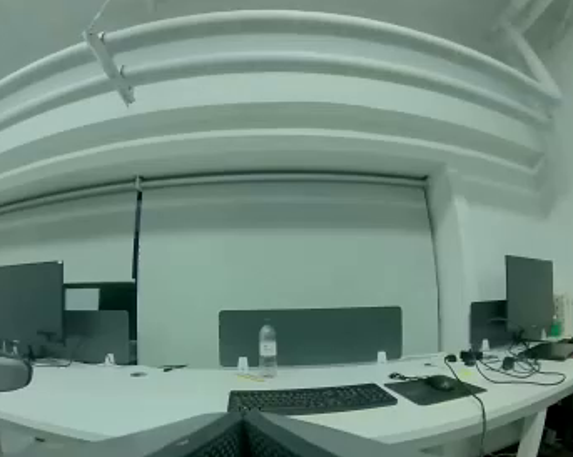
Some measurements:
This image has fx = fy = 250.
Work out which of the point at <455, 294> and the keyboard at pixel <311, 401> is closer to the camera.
The keyboard at pixel <311, 401>.
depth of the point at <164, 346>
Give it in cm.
~111.8 centimeters.
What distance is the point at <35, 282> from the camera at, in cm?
~75.3 centimeters.
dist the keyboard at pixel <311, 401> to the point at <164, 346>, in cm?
~92.8 centimeters.
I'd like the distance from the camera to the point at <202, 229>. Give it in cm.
~134.4 centimeters.
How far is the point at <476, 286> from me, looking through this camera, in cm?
~122.6 centimeters.
